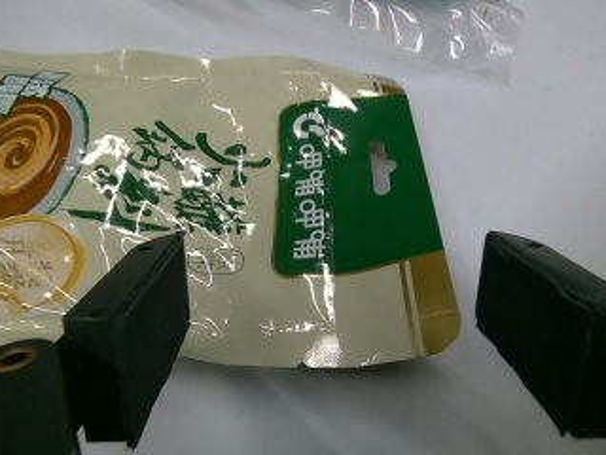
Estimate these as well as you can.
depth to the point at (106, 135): 14.0 centimetres
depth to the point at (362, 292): 11.0 centimetres
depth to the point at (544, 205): 14.5 centimetres
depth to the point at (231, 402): 11.0 centimetres
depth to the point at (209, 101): 16.2 centimetres
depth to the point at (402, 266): 11.1 centimetres
